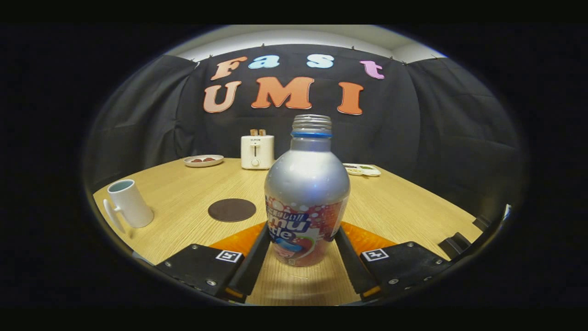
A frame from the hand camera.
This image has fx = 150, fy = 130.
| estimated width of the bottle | 6 cm |
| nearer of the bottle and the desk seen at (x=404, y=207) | the bottle |
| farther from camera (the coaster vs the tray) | the tray |
